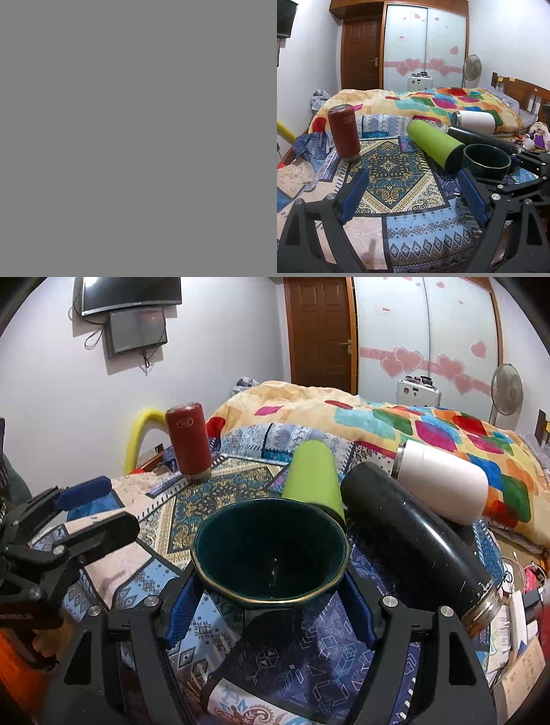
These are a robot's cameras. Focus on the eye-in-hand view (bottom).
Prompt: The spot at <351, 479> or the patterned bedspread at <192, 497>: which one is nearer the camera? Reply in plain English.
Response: The spot at <351, 479> is closer to the camera.

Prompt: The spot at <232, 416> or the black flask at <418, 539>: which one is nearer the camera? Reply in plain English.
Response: The black flask at <418, 539> is closer to the camera.

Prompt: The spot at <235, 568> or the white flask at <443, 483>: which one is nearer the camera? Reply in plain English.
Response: The spot at <235, 568> is closer to the camera.

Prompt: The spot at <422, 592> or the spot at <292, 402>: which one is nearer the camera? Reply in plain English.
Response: The spot at <422, 592> is closer to the camera.

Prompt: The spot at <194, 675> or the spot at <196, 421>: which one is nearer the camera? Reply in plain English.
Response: The spot at <194, 675> is closer to the camera.

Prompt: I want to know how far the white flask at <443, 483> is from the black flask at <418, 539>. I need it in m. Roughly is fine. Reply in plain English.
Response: They're about 0.11 metres apart.

